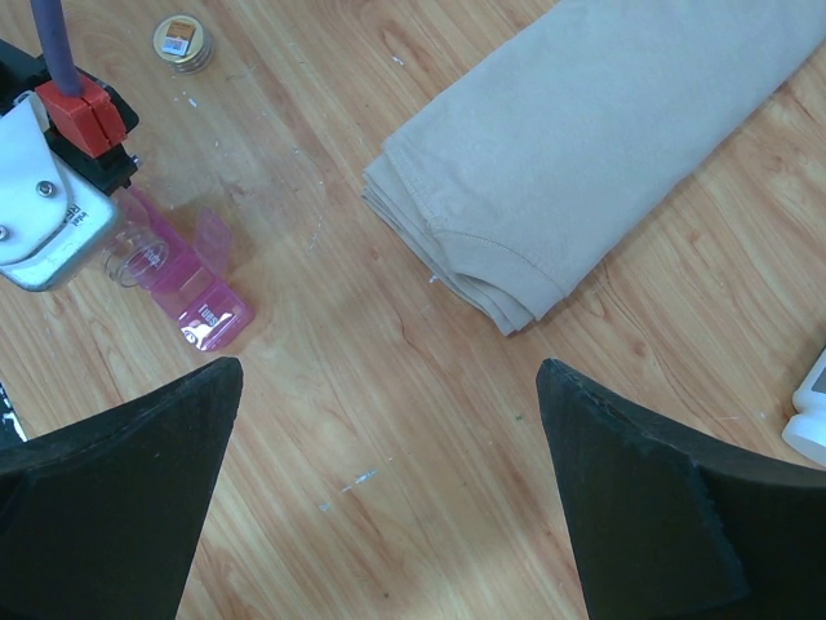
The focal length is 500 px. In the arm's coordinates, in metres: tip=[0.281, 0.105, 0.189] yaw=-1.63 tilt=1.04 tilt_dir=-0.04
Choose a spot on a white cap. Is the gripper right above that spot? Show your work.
White cap: pixel (804, 433)
Going straight down, the gripper lands at: (408, 384)
Offset right in the picture ~ 0.226 m
Offset up in the picture ~ -0.028 m
Picture right, in the arm's axes = (cos(yaw), sin(yaw)) = (cos(-1.63), sin(-1.63)) = (-0.059, -0.998)
Picture up, in the arm's axes = (-sin(yaw), cos(yaw)) = (0.998, -0.059)
Move = offset right * picture right + offset up * picture up = 0.226 * (-0.059, -0.998) + (-0.028) * (0.998, -0.059) = (-0.041, -0.224) m
New position = tip + move = (0.281, 0.105) + (-0.041, -0.224) = (0.240, -0.119) m
Length of the move = sqrt((-0.041)**2 + (-0.224)**2) = 0.228 m
Lined up (within 0.02 m)? 0.228 >= 0.02, so no
